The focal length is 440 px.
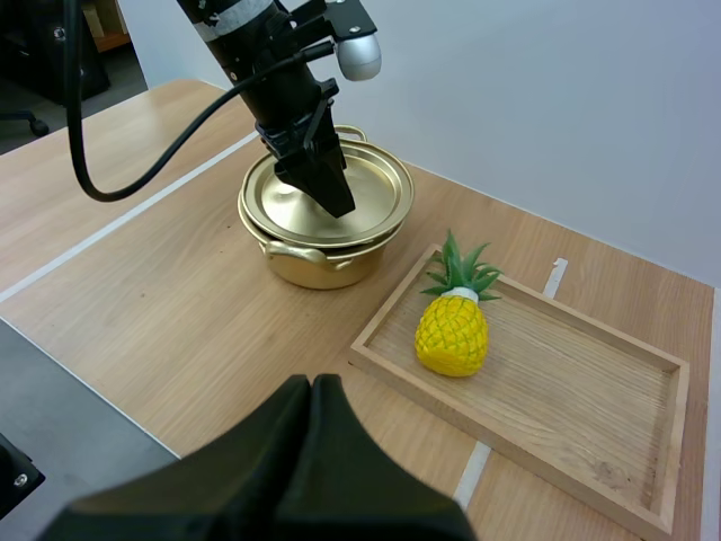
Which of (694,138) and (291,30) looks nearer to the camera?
(291,30)

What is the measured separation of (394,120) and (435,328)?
0.333 meters

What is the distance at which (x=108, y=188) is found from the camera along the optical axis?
0.527 metres

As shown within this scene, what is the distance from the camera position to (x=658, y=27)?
370 millimetres

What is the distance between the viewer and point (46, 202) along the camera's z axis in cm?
50.4

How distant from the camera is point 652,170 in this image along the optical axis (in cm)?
44.5

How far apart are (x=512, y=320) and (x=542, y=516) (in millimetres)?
171

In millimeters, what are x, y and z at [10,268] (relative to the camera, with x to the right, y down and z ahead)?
(-358, -6, 436)

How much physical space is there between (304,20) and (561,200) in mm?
365

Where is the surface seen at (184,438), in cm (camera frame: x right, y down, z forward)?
(-14.1, 12.8, 33.7)

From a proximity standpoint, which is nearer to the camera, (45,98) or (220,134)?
(220,134)

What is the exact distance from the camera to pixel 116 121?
62.9cm

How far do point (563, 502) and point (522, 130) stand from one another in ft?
1.229

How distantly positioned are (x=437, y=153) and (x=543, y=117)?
142mm

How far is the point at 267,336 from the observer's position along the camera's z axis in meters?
0.404

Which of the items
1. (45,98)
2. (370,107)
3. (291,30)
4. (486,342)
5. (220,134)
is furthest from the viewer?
(45,98)

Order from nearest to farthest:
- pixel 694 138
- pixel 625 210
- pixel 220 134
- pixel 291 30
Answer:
pixel 291 30
pixel 694 138
pixel 625 210
pixel 220 134

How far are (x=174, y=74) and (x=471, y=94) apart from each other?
53.8 cm

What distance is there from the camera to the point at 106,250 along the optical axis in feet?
1.513

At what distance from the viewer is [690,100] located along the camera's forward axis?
391 mm

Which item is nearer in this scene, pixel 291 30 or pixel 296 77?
pixel 291 30

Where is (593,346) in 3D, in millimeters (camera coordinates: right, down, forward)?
(214, 68, 408)

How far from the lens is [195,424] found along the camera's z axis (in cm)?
34.5
